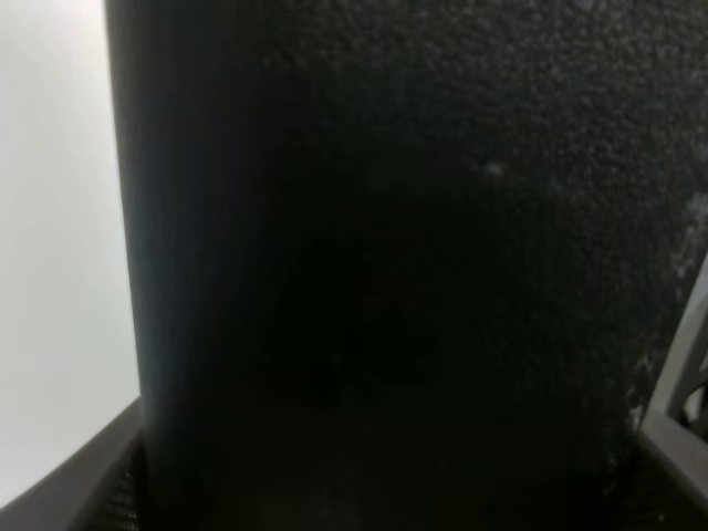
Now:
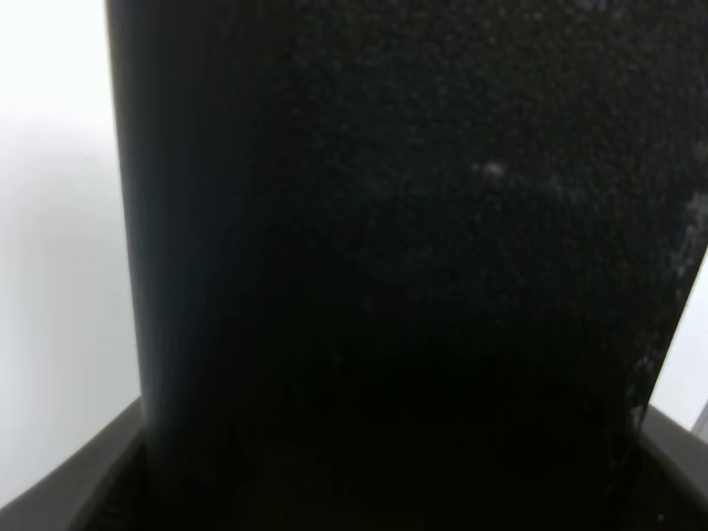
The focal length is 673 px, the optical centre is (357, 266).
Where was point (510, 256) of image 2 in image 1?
moved
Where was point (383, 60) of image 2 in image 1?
moved
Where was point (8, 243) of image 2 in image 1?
out of view
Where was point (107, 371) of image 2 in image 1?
out of view
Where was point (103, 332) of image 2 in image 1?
out of view
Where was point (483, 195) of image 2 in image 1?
moved
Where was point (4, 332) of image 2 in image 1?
out of view
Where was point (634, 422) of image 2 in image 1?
on the gripper
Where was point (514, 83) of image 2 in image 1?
moved
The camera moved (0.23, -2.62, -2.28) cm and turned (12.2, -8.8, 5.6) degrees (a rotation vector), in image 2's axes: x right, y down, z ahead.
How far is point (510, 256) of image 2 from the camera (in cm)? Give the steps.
Same point in image 1: it moved, so can't triangulate
Depth ≈ 8.0 cm
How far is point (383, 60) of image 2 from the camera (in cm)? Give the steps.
Same point in image 1: it moved, so can't triangulate
Depth ≈ 7.0 cm
